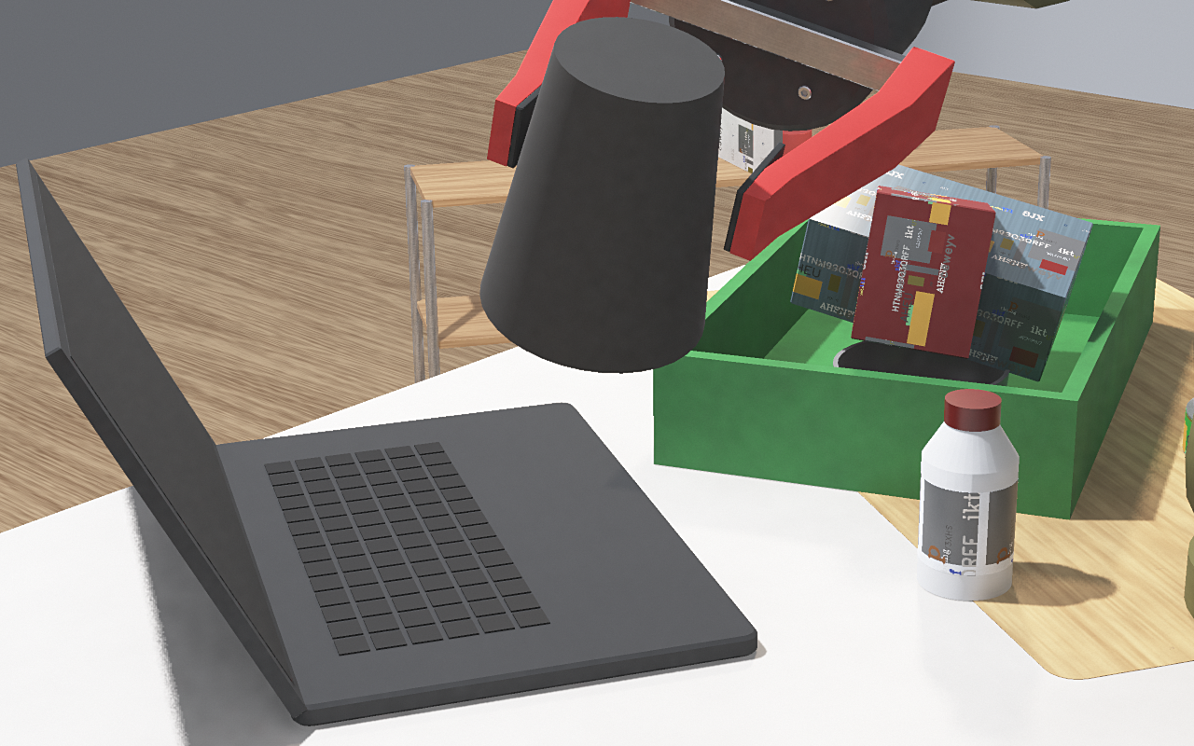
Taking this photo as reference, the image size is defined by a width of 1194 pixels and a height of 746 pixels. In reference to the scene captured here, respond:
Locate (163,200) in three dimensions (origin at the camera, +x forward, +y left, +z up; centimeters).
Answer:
(544.0, 113.9, 45.5)

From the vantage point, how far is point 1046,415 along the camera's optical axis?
120.1cm

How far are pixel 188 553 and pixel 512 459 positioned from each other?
36.0cm

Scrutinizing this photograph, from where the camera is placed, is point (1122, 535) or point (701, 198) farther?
point (1122, 535)

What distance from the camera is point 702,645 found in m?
1.056

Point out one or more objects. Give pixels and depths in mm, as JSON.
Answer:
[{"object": "box", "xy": [923, 271], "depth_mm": 1270}, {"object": "cup", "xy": [612, 201], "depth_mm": 578}]

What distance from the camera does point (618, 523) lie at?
1.196 m

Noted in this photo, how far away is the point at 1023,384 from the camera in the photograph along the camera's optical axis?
1.421 m

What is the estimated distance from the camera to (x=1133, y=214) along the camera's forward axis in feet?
16.914

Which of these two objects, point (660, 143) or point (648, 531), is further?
point (648, 531)

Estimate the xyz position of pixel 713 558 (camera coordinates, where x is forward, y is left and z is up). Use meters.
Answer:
(1.178, -0.066, -0.105)

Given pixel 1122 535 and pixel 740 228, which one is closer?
pixel 740 228

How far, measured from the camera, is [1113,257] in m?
1.533

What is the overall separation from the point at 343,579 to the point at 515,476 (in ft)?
0.545

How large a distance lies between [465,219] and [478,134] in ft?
2.944

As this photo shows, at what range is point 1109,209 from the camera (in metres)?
5.206

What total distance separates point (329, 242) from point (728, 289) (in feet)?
12.239

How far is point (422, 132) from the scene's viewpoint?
6092 millimetres
